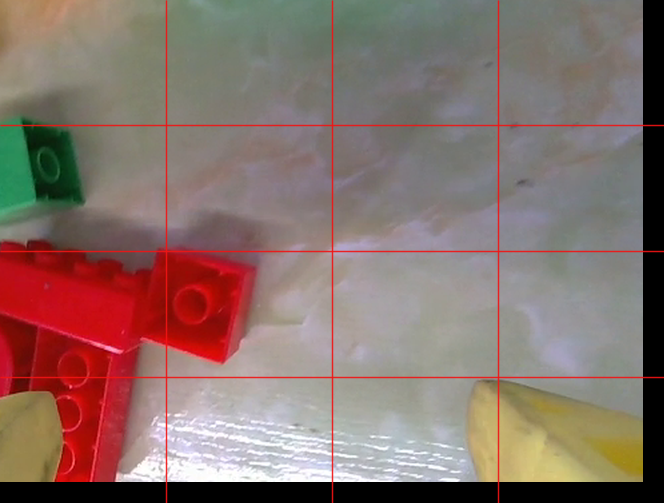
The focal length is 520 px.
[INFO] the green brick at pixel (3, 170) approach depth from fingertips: 4.0 inches
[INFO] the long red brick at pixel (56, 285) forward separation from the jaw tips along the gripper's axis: 3.1 inches
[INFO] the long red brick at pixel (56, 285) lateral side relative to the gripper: Left
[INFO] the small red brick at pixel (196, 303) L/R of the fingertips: Left
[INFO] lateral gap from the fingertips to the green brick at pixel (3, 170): 3.5 inches to the left
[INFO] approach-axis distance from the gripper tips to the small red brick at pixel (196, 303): 3.1 inches
